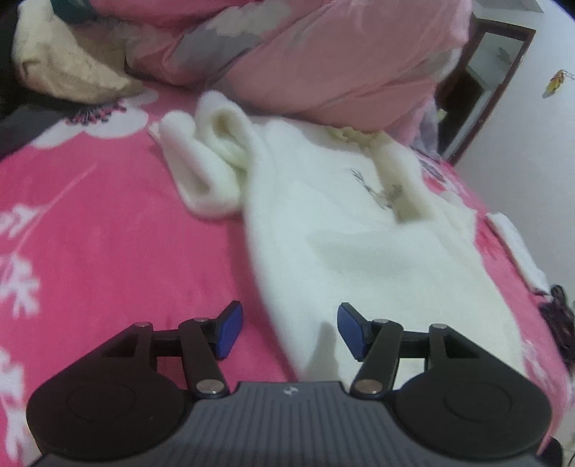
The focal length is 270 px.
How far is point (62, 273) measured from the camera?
0.12 meters

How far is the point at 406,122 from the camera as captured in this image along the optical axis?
1.701 ft

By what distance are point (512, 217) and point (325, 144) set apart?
5.201ft

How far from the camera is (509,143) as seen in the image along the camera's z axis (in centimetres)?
129.0

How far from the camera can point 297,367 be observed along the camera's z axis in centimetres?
14.0

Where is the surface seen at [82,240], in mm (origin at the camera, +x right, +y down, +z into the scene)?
(-141, -5, 147)

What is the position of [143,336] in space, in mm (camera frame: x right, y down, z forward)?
(-51, 31, 83)

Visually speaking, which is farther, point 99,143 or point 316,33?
point 316,33

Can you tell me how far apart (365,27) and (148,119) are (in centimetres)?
31.8

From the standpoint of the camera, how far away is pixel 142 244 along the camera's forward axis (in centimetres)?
17.0

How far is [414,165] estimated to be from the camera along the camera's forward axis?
44.2 centimetres

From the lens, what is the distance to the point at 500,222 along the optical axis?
63.5 cm

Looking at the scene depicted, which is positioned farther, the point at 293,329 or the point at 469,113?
the point at 469,113

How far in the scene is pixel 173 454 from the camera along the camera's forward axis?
0.121ft

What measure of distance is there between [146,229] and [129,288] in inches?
2.11

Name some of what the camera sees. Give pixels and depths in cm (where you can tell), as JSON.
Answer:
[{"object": "bunched sleeve", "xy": [216, 162], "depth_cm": 21.2}, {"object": "small deer motif", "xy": [384, 197], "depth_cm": 38.6}, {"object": "beige crumpled garment", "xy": [65, 68]}, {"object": "folded white cloth", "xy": [514, 248], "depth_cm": 58.6}]

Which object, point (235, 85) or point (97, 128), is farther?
point (235, 85)

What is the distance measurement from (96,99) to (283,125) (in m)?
0.28
